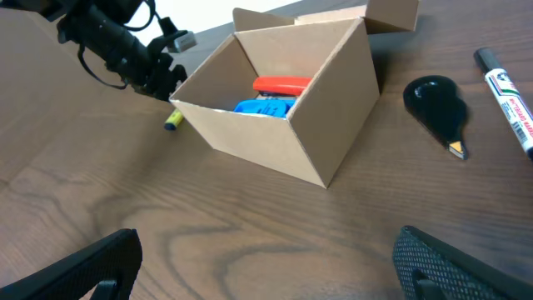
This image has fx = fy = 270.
### lateral offset of the black cap at x=487, y=62 from the gripper fingers?
It's 21.5 cm right.

### Vertically, in the gripper's view, how far is the pen at x=505, y=92 from the jaws' center line?
Roughly 2.0 cm up.

### tcp to the black cap at x=487, y=62 along the approach axis, how far
20.0 cm more.

### Would you need to slide right to line up with the pen at x=505, y=92? Return a boolean.
True

### I need the approach-axis distance from the fingertips to the pen at x=505, y=92.
About 15.7 cm along the axis.

